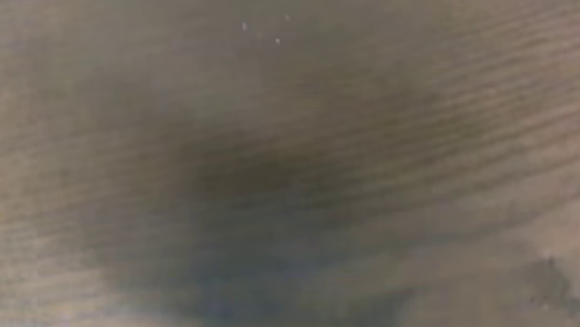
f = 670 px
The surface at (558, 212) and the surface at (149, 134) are 170 millimeters apart.
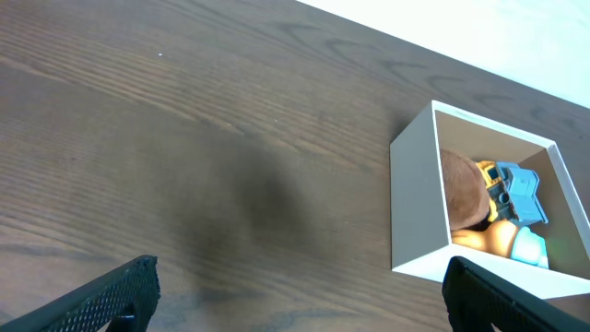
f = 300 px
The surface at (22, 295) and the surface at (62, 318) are 268 millimeters apart.
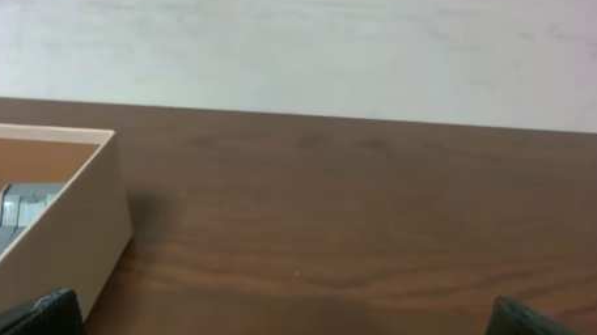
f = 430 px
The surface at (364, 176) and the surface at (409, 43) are 197 millimeters apart.
